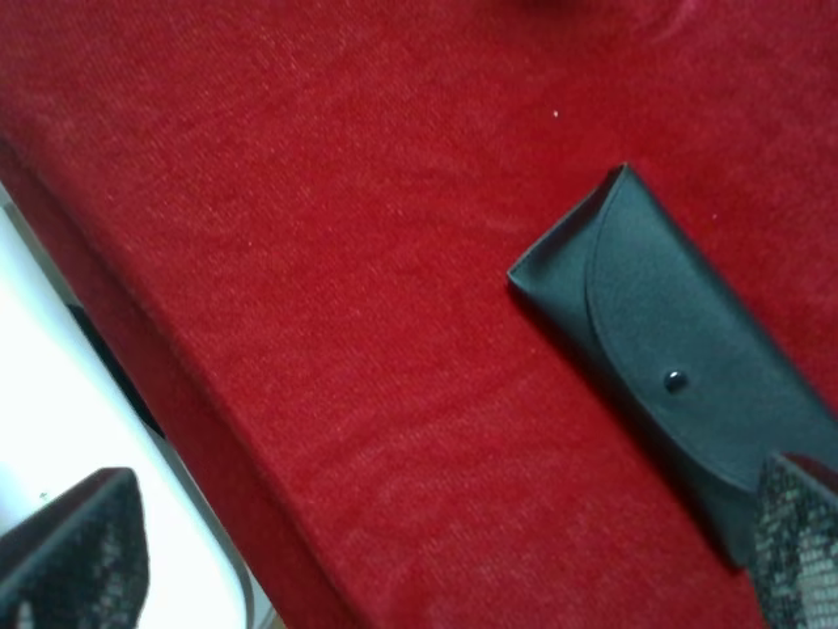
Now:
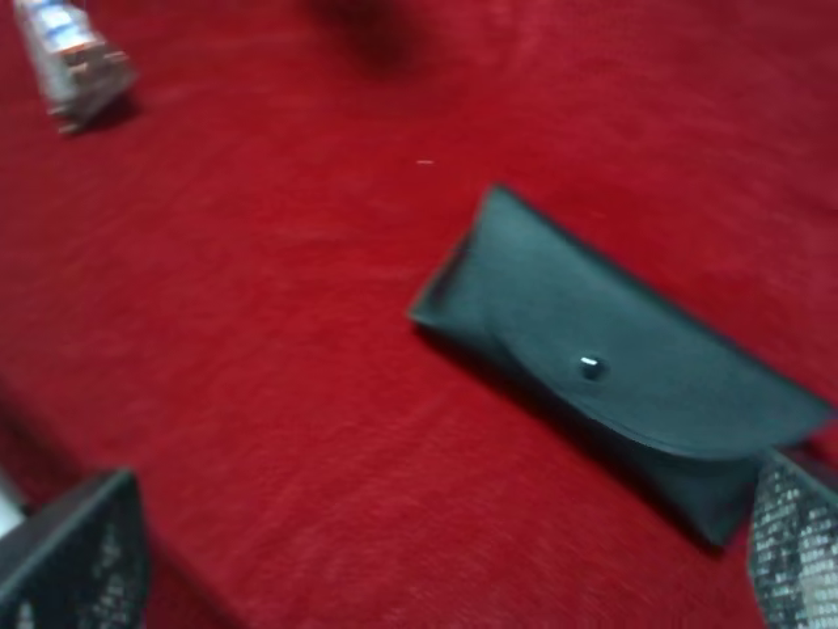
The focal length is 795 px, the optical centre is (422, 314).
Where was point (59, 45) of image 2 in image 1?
out of view
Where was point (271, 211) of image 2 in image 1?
[396, 128]
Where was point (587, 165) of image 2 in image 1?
[720, 161]
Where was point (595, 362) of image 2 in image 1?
[679, 375]
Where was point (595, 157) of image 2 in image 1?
[730, 154]
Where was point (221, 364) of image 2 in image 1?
[318, 274]
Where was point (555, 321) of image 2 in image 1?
[654, 325]
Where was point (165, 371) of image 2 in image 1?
[264, 266]
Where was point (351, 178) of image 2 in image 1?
[483, 113]
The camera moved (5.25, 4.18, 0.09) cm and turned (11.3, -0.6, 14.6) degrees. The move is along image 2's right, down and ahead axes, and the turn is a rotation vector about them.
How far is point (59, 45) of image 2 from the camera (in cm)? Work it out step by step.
Match in image 1: out of view, so can't triangulate
Depth by eye ≈ 38.9 cm
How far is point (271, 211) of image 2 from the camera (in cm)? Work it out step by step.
Match in image 1: (396, 128)
Lens distortion: small
Without the rotation = (396, 128) rotated by (-11.3, 0.6, -14.6) degrees = (380, 298)
Parallax in x = 380 - 271 = 109 px
Pixels from centre = 380 - 422 = -42 px
Depth = (focal length * move right - pixels from centre * move ahead) / parallax = (795 * 5.25 - (-42) * 0.09) / 109 = (4173.75 - (-3.78)) / 109 = 4177.53 / 109 = 38.3 cm
